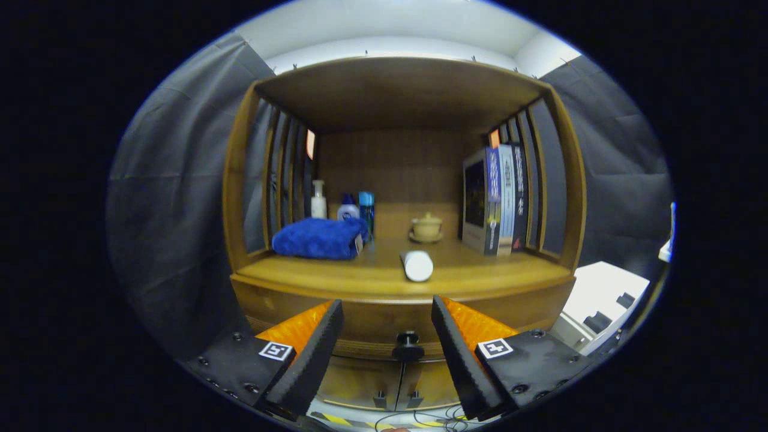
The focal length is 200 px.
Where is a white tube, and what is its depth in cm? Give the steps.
Position in the image: (417, 265)
Edge pixels: (403, 269), (432, 262)
Size in the image = √((432 - 403)² + (269 - 262)²) = 30 px
Physical size ≈ 4.4 cm
Depth = focal length × physical size / size in the image = 200 × 4.4 / 30 = 29.3 cm
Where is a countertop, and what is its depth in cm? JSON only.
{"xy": [336, 273], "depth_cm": 30.2}
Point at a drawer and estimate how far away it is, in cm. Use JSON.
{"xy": [384, 327], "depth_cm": 21.8}
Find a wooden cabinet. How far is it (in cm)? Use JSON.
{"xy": [397, 180], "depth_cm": 60.3}
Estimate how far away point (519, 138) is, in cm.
36.2
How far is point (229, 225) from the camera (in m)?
0.24
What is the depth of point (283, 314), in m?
0.23
